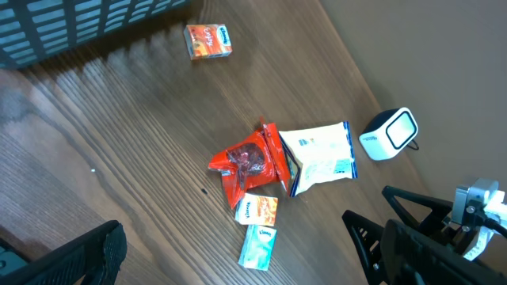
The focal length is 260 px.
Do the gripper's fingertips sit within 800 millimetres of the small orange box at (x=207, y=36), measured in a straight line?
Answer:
yes
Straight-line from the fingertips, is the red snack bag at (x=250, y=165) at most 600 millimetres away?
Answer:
yes
